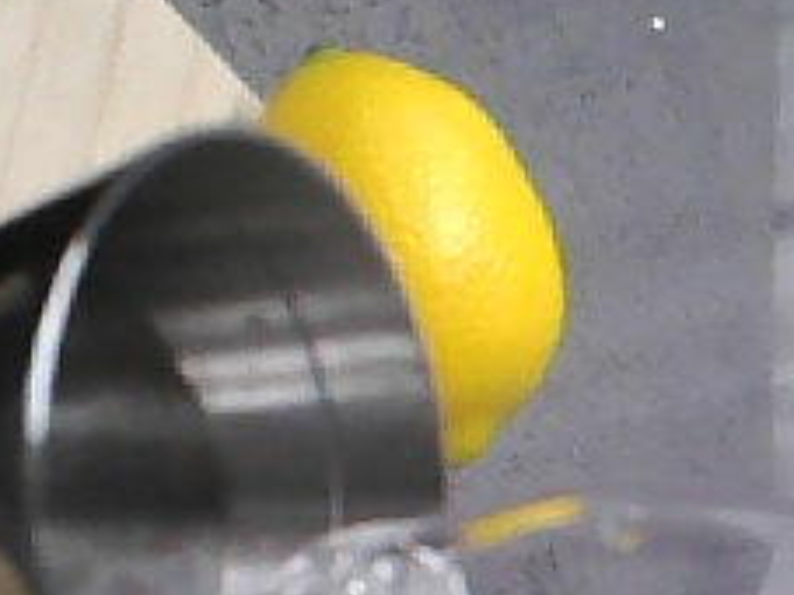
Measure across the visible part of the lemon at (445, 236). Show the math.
True span ≈ 8.0 cm
Endpoints: (343, 51), (533, 394)
Apparent span = √((533 − 343)² + (394 − 51)²) = 392 px
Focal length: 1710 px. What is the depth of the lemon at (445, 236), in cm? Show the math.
Depth = focal length × true span ÷ apparent span = 1710 × 8.0 ÷ 392 = 34.9 cm
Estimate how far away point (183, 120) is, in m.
0.359
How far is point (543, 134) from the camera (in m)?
0.577
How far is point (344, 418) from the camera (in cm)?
14.2
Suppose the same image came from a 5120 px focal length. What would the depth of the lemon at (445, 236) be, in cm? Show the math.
Depth = focal length × true span ÷ apparent span = 5120 × 8.0 ÷ 392 = 104.5 cm
